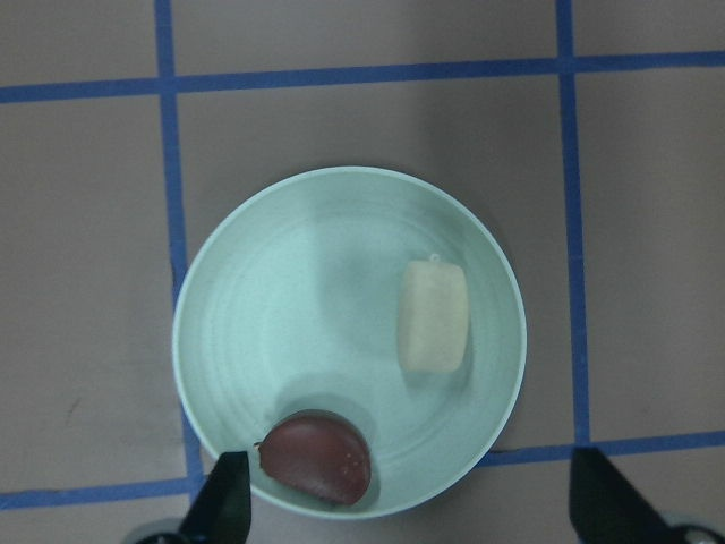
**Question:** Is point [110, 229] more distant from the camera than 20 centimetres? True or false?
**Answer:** true

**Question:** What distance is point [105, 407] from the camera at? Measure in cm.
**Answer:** 31.5

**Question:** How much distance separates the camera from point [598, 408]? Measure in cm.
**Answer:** 32.9

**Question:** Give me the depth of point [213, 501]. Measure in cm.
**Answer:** 11.8

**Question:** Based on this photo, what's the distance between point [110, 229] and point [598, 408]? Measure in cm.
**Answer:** 31.8

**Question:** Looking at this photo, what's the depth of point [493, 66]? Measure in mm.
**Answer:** 316

